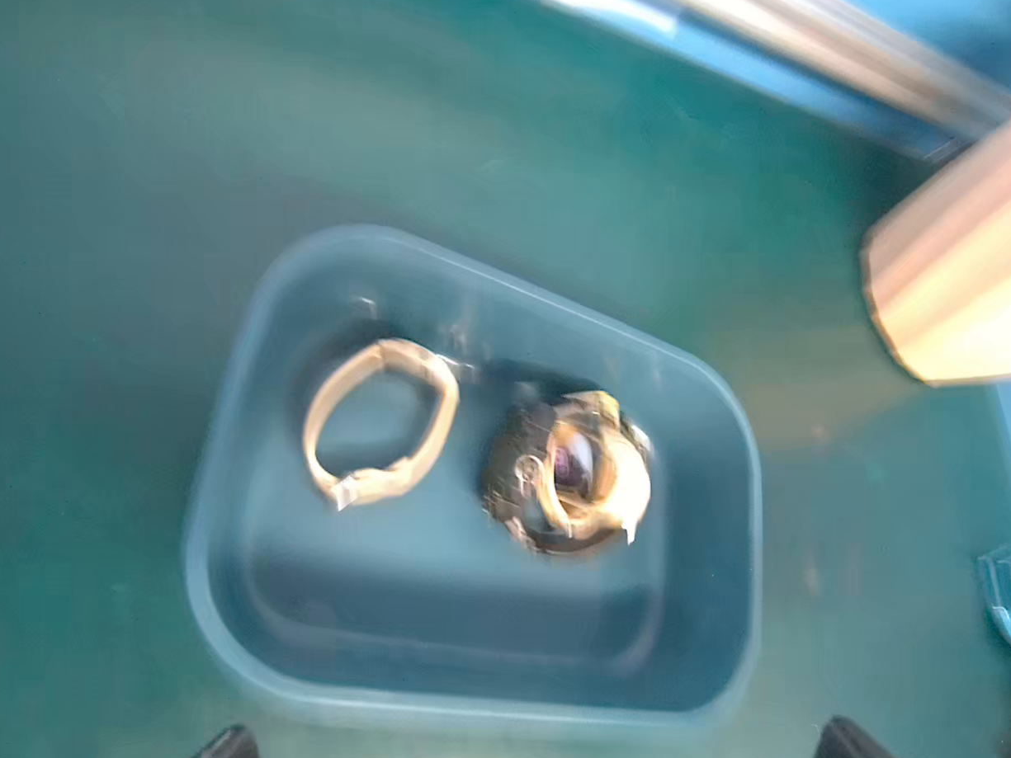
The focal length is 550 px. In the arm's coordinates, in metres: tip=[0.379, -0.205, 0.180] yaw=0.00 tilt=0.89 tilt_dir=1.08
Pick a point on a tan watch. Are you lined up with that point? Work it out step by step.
Tan watch: at (368, 486)
Going straight down, the gripper lands at: (340, 640)
Gap right in the image: about 0.003 m
Gap up in the image: about 0.059 m
Image right, in the arm's axes = (cos(yaw), sin(yaw)) = (cos(0.00), sin(0.00)) = (1.000, 0.000)
Image up, in the arm's axes = (-sin(yaw), cos(yaw)) = (0.000, 1.000)
Move = gap right * image right + gap up * image up = 0.003 * (1.000, 0.000) + 0.059 * (0.000, 1.000) = (0.003, 0.059) m
Target = tip + move = (0.379, -0.205) + (0.003, 0.059) = (0.382, -0.146) m
Length of the move = sqrt(0.003^2 + 0.059^2) = 0.059 m
Lined up (within 0.02 m)? 0.059 >= 0.02, so no
